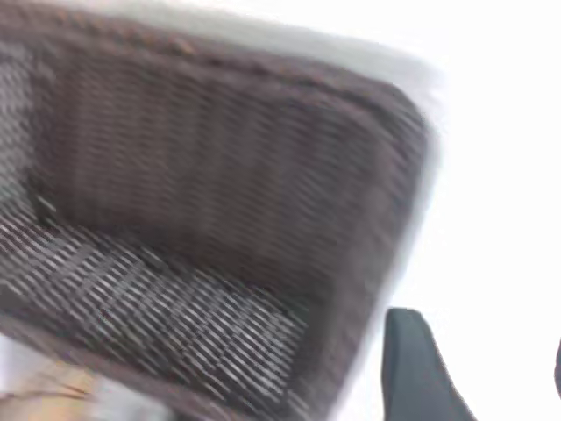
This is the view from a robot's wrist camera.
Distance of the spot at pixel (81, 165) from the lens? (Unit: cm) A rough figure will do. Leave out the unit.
40
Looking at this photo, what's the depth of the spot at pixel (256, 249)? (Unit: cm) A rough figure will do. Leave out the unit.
36
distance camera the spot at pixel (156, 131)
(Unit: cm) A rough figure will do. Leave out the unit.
37
